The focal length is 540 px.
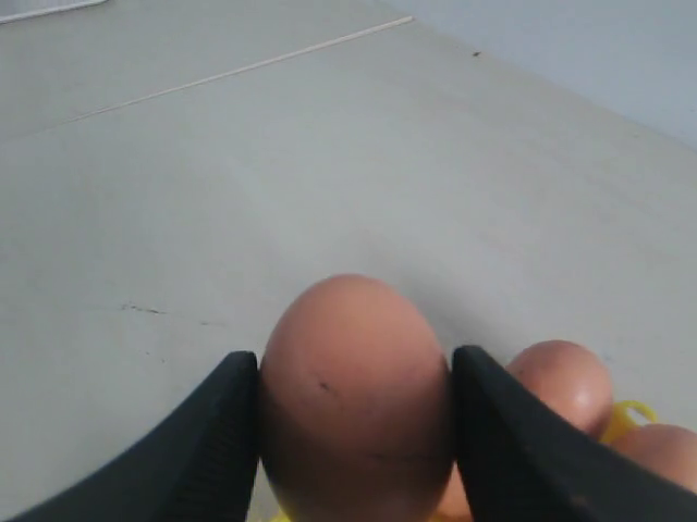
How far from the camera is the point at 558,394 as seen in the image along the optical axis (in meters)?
0.205

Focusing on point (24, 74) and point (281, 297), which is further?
point (24, 74)

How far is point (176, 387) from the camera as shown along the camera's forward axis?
0.949ft

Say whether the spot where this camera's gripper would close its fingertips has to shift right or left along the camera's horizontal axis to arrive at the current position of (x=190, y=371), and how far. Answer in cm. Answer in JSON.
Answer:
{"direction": "left", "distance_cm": 8.8}

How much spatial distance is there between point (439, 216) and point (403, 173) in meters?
0.057

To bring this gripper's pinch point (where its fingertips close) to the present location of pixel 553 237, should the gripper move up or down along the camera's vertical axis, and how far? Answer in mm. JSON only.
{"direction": "up", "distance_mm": 35}

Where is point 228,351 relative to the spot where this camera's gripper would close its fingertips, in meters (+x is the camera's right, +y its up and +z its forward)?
(-0.069, -0.030, 0.185)

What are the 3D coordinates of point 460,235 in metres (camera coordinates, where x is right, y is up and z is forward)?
(0.078, 0.003, 0.370)

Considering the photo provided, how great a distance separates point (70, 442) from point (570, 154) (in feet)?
1.304

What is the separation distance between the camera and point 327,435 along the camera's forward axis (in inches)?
3.81

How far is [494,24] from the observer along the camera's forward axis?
554mm

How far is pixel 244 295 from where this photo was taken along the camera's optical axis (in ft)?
1.100

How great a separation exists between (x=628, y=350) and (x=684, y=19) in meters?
0.264

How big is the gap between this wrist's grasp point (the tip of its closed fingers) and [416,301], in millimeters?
211

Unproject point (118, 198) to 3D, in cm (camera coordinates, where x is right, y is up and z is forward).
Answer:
(-17.4, 3.1, 41.1)

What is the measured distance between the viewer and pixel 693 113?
0.425 metres

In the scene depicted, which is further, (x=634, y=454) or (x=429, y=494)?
(x=634, y=454)

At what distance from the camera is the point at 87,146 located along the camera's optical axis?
464 mm

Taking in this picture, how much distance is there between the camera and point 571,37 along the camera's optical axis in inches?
19.16

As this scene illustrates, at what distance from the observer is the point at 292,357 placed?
0.105 metres

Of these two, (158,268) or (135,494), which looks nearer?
(135,494)

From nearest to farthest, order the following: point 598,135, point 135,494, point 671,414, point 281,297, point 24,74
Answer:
1. point 135,494
2. point 671,414
3. point 281,297
4. point 598,135
5. point 24,74

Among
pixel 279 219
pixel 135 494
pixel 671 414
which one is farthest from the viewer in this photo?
pixel 279 219

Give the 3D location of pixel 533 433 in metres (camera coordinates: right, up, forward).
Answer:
(0.028, -0.029, 0.081)

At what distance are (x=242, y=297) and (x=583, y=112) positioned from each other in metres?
0.348

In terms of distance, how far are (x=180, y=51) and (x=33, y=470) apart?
46.5 cm

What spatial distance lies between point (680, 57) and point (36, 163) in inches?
20.40
